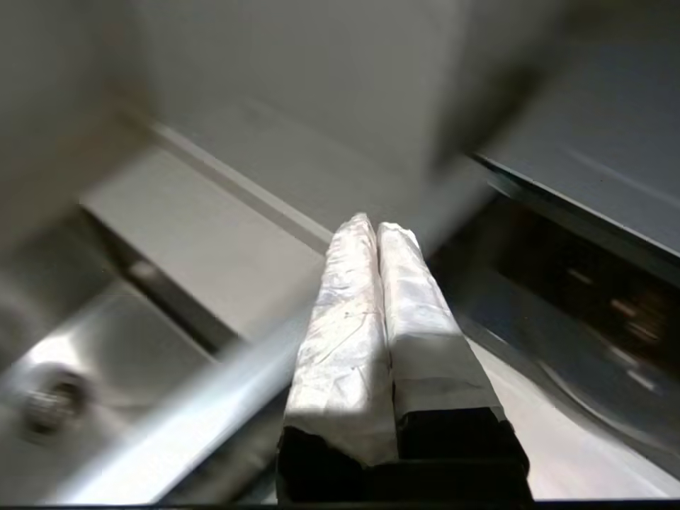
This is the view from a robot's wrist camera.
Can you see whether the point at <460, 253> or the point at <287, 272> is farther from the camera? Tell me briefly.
The point at <287, 272>, by depth.

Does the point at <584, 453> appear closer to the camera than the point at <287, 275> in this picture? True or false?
True

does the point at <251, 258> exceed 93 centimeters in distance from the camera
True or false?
False

